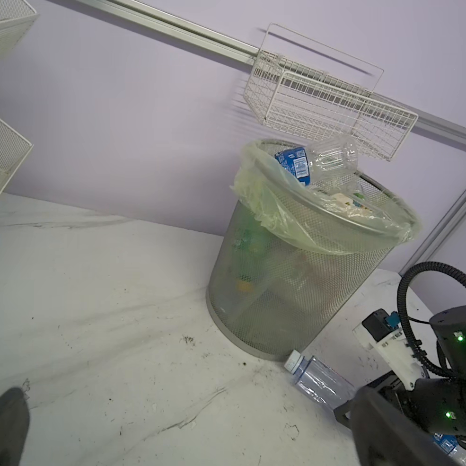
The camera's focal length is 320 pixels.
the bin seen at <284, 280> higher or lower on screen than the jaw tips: higher
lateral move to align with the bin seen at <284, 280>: right: 138 millimeters
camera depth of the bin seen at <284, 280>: 463 millimeters
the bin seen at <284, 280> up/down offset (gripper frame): down: 186 millimeters
